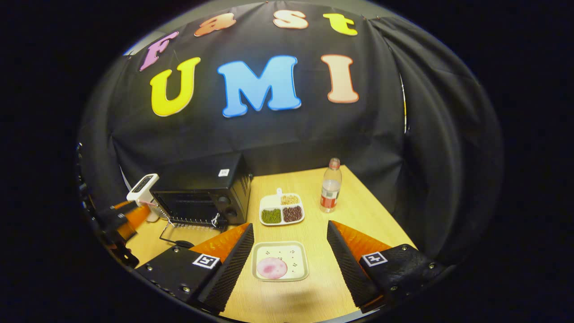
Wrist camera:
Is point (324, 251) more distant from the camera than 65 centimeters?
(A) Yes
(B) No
(B)
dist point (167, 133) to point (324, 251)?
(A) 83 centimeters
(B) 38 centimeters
(A)
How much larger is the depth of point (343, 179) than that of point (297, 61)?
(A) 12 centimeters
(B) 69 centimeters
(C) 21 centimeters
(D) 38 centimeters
(C)
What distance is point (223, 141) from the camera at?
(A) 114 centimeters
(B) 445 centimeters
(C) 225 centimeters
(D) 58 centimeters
(D)
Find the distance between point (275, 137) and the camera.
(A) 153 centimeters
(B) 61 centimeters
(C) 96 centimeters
(B)
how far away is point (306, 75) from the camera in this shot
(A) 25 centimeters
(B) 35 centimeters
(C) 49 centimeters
(C)
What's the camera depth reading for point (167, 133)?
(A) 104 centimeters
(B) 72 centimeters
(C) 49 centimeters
(C)
